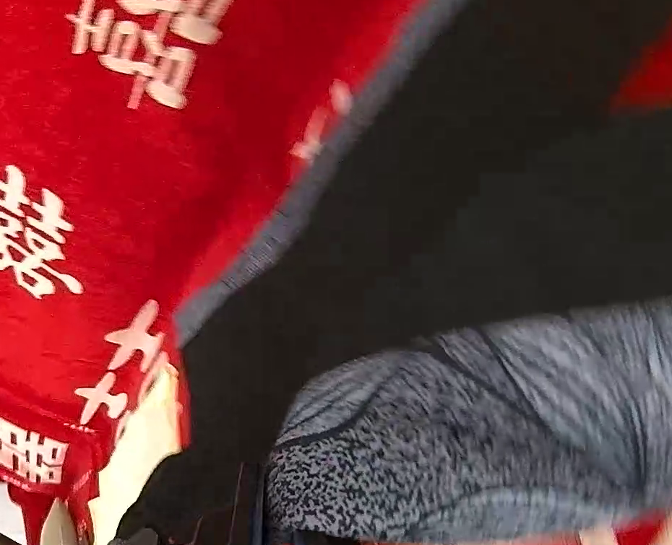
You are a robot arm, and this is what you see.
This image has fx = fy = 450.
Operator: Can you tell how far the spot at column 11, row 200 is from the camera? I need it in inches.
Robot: It's 16.9 in away.
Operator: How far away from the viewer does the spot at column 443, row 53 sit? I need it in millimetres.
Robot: It's about 249 mm away.
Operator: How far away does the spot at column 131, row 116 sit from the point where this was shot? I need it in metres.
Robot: Looks like 0.384 m.
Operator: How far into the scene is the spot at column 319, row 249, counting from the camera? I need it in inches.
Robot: That's 12.5 in.
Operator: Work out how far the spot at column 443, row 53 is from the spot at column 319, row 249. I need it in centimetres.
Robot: ~16.3 cm
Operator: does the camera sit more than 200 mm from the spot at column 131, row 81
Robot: Yep
